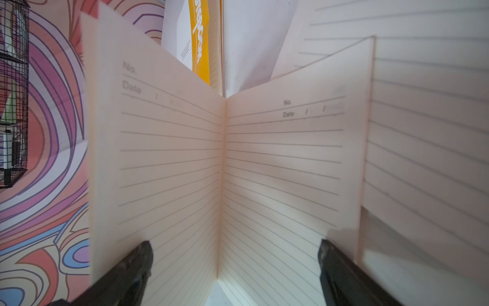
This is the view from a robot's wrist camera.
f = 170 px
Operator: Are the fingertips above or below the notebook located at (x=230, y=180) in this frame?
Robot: below
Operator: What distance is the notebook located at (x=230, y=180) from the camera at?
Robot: approximately 0.184 meters
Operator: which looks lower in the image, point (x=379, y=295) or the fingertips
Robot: point (x=379, y=295)
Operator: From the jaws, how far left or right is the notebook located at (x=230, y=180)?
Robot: left 0.010 meters
